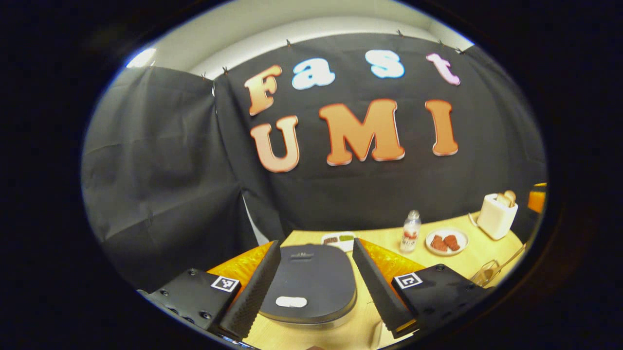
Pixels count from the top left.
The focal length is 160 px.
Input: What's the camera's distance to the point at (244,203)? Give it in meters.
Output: 1.082 m
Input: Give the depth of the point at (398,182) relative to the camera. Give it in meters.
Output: 0.638 m
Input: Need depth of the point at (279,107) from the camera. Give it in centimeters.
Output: 80.2 cm
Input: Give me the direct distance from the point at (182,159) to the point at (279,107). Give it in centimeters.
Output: 64.8 cm
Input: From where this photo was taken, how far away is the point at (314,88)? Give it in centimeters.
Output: 69.6 cm
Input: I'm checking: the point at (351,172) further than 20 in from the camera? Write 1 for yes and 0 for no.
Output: 1
